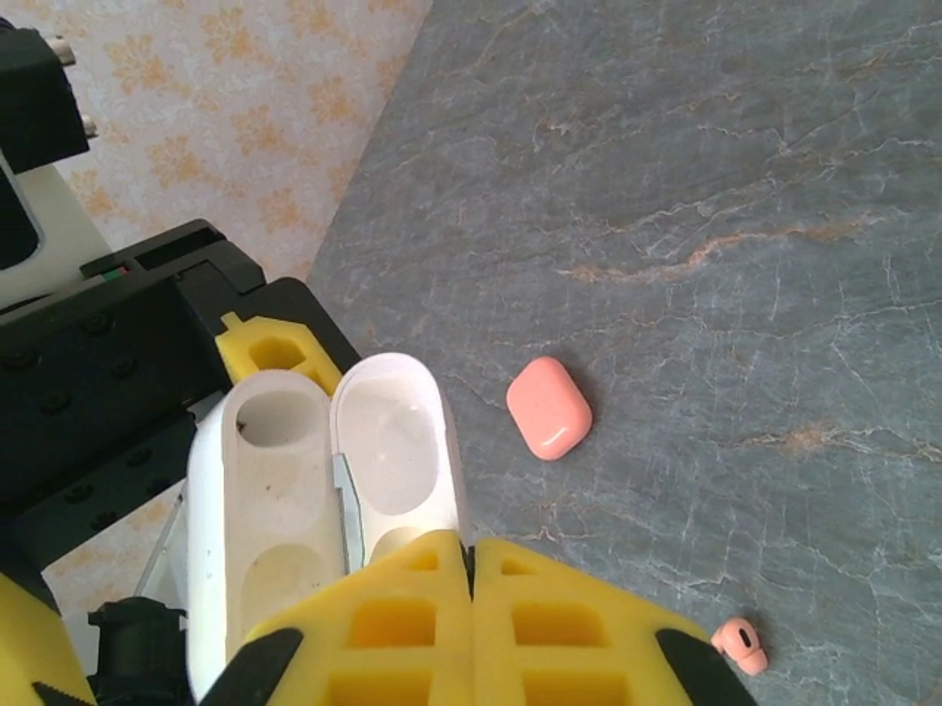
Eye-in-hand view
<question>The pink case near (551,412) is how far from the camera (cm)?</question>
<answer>roughly 33.5 cm</answer>
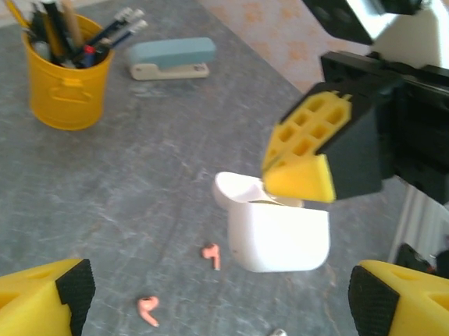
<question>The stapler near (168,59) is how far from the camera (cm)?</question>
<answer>roughly 50.4 cm</answer>
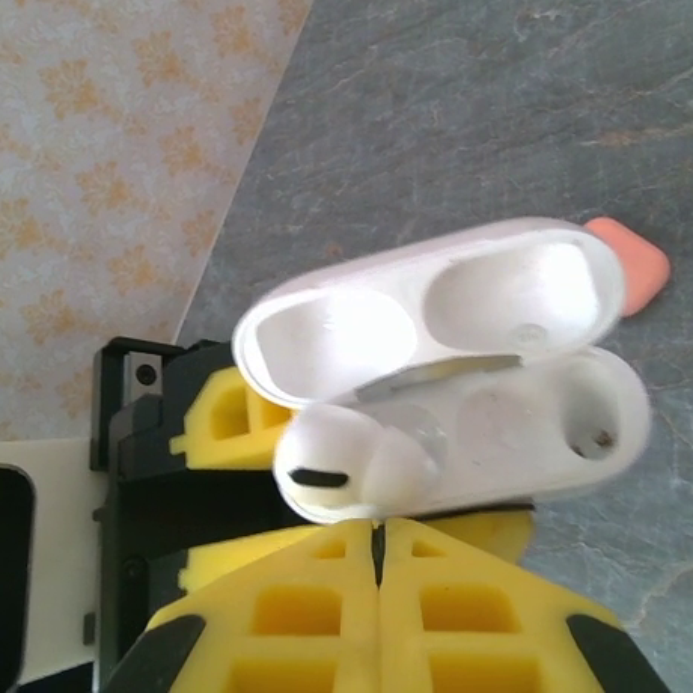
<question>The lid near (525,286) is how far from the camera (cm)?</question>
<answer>roughly 9.2 cm</answer>
